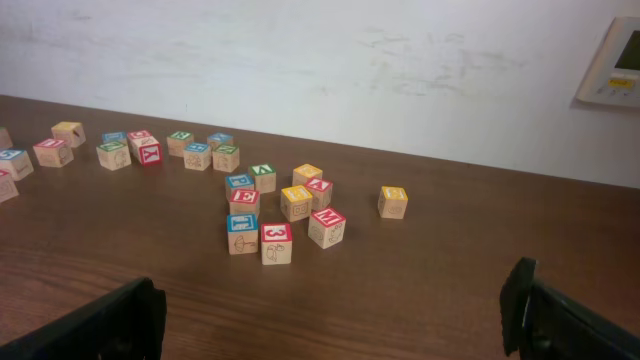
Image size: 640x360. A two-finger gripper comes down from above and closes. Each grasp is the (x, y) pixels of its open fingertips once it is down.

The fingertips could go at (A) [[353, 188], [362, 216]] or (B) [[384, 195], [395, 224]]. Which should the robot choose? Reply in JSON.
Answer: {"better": "B", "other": "misses"}

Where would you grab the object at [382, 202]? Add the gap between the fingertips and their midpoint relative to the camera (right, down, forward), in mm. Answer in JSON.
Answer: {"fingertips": [[368, 200], [413, 220]], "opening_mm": 67, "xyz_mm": [97, 41, 434]}

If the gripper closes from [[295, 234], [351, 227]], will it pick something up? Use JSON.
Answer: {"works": true}

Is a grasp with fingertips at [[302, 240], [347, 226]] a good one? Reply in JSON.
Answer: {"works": true}

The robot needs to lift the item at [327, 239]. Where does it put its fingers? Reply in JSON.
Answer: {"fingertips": [[303, 245], [348, 223]]}

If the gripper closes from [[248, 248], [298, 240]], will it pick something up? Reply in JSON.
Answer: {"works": false, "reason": "blocked"}

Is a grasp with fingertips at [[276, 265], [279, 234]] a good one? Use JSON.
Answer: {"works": true}

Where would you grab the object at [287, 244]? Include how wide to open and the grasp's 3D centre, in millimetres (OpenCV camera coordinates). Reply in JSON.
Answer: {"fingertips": [[250, 266], [297, 235]], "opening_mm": 70, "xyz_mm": [-44, 76, 347]}

